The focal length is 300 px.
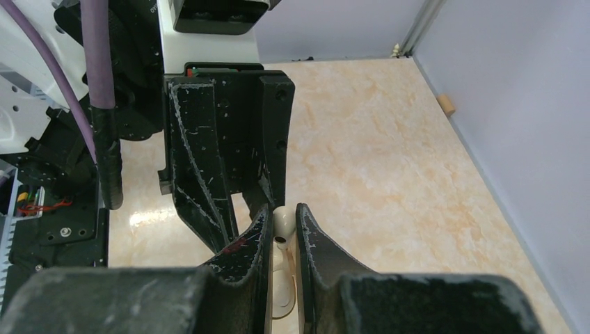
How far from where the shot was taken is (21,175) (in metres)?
0.381

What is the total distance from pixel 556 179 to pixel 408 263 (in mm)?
303

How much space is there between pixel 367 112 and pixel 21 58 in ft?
1.873

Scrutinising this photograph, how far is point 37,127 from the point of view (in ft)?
1.138

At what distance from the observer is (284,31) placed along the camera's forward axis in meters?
0.704

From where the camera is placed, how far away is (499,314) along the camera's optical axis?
31mm

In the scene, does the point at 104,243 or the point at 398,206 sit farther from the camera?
the point at 398,206

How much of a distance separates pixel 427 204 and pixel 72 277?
610mm

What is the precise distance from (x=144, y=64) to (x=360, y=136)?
47.1cm

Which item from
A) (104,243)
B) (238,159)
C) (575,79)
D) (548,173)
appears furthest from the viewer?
(548,173)

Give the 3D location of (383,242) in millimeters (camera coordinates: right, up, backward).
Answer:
(154, -127, -522)

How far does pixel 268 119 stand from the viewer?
0.607ft

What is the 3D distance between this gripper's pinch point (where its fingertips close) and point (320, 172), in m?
0.423

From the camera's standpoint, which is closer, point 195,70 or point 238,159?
point 195,70

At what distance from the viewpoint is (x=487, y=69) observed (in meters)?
0.620

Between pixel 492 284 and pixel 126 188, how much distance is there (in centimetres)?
54.9

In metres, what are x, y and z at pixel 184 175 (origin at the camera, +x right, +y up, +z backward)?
(-0.072, -0.004, -0.195)

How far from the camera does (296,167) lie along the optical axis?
0.565 metres

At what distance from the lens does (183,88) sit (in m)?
0.154

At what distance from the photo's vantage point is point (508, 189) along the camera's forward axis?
612mm

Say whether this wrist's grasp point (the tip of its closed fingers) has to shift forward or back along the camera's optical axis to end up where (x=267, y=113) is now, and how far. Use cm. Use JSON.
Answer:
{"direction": "forward", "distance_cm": 3.5}

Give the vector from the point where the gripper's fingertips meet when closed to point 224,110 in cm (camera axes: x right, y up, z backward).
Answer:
(-4.0, 5.6, -3.7)

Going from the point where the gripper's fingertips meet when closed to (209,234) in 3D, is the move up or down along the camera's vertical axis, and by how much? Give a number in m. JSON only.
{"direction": "down", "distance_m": 0.023}

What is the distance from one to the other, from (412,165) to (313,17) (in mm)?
402

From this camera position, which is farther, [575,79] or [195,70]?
[575,79]

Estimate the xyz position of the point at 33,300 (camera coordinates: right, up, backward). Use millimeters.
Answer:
(-28, -14, -32)

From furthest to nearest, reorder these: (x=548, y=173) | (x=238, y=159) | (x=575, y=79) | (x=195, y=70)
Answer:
(x=548, y=173) > (x=575, y=79) > (x=238, y=159) > (x=195, y=70)
